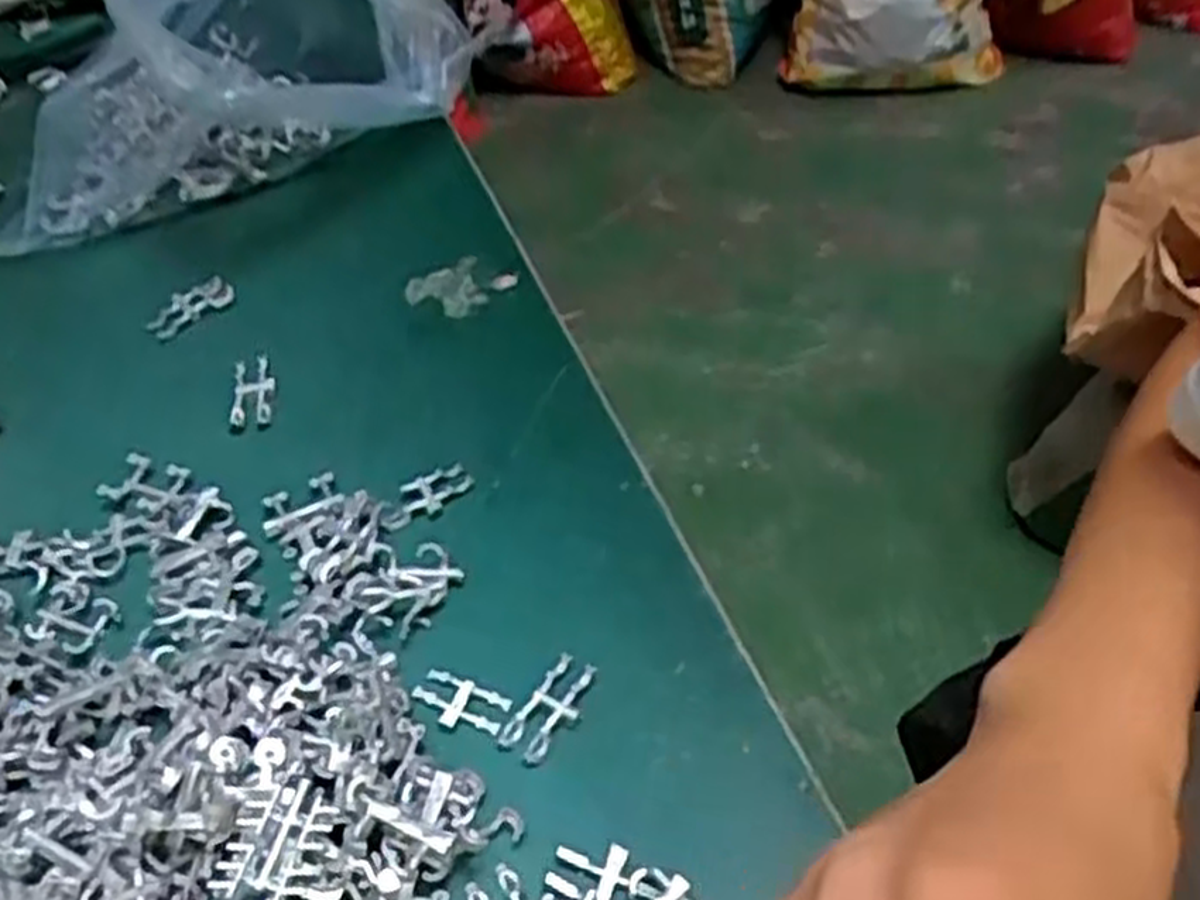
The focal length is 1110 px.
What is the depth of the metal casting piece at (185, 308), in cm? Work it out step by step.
Edges: (145, 330), (231, 284)
Real span ≈ 4.0 cm
Span in pixels = √((231 − 145)² + (330 − 284)²) = 98 px
Distance from the camera = focal length × real span ÷ span in pixels = 1110 × 4.0 ÷ 98 = 45.3 cm
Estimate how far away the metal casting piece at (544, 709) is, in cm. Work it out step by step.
Edges: (594, 667), (521, 758)
Real span ≈ 3.6 cm
Span in pixels = √((594 − 521)² + (758 − 667)²) = 117 px
Distance from the camera = focal length × real span ÷ span in pixels = 1110 × 3.6 ÷ 117 = 34.2 cm
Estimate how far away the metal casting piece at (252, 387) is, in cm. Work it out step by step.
Edges: (264, 353), (255, 426)
Real span ≈ 2.9 cm
Span in pixels = √((264 − 255)² + (426 − 353)²) = 74 px
Distance from the camera = focal length × real span ÷ span in pixels = 1110 × 2.9 ÷ 74 = 43.5 cm
